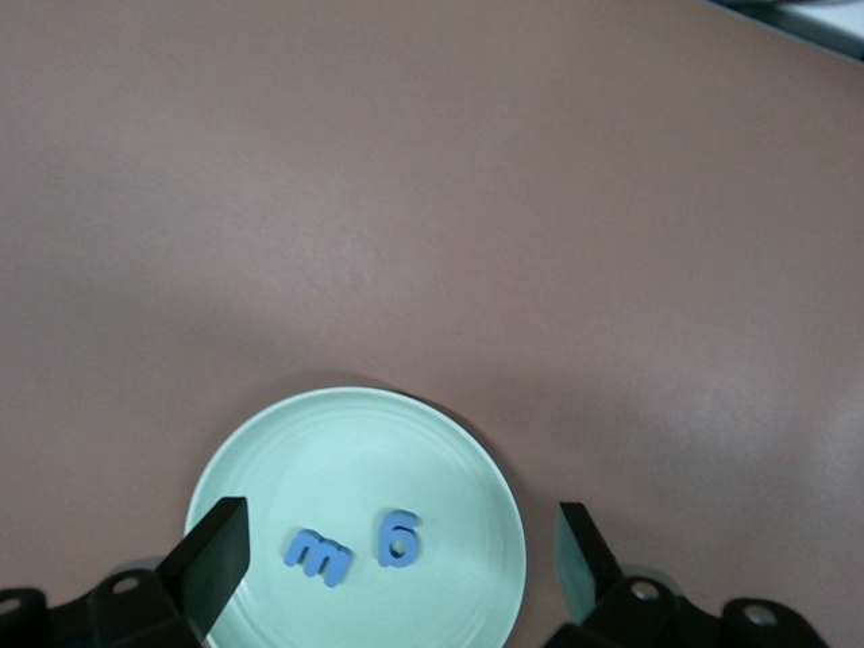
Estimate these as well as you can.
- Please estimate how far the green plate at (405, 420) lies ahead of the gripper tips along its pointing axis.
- 6.0 in
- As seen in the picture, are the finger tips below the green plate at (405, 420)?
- yes
